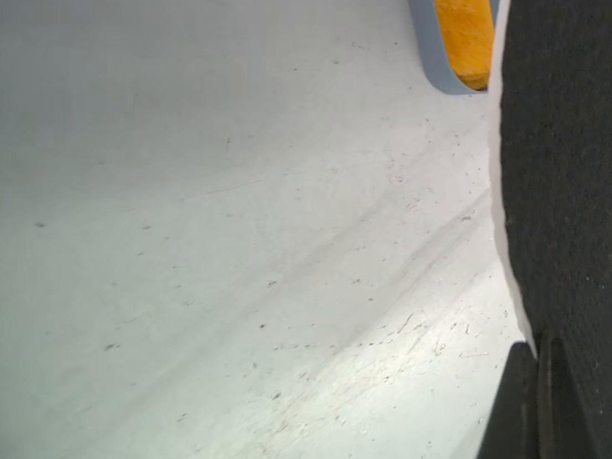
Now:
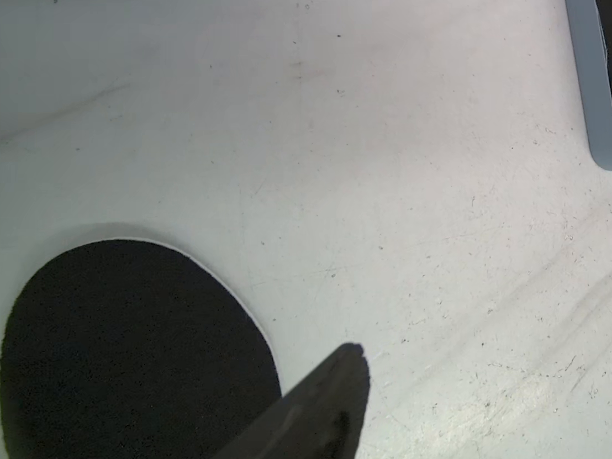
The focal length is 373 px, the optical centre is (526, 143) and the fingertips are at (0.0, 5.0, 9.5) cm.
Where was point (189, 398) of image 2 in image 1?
out of view
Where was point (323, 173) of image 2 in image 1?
out of view
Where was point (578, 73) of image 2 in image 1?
out of view
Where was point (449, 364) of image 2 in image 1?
[207, 359]
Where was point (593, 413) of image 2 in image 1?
[439, 371]
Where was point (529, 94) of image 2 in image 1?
out of view
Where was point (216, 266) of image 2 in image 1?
out of view
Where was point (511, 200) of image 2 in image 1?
[300, 139]
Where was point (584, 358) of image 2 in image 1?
[424, 315]
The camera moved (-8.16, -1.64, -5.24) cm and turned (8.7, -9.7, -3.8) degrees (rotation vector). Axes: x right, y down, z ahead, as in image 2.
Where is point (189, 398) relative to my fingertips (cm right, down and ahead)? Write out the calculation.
Match in image 1: out of view, so can't triangulate
Depth by eye ≈ 16.7 cm
Right of the camera ≈ -15.2 cm
Down from the camera ≈ 10.7 cm
From the fingertips = (right, down, depth) − fingertips = (-15.2, 10.7, 16.7) − (0.0, 5.0, 9.5) = (-15.2, 5.7, 7.2) cm
Between the fingers? no
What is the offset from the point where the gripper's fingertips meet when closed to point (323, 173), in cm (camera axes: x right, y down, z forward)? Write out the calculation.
Match in image 1: out of view, so can't triangulate
Depth by eye ≈ 21.5 cm
Right of the camera ≈ -11.8 cm
Down from the camera ≈ 1.6 cm
From the fingertips = (right, down, depth) − fingertips = (-11.8, 1.6, 21.5) − (0.0, 5.0, 9.5) = (-11.8, -3.4, 12.0) cm
Between the fingers? no
